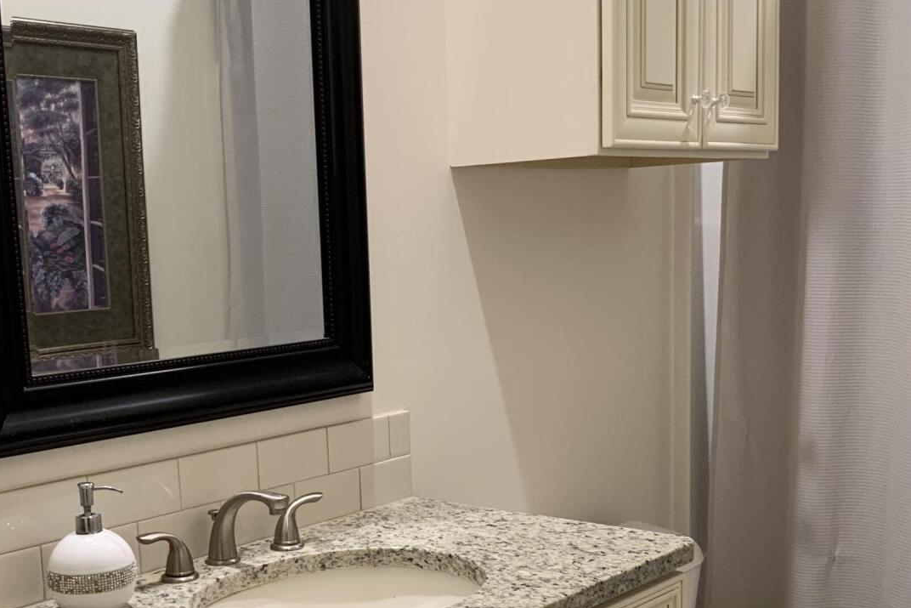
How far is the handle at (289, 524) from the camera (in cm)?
192.6
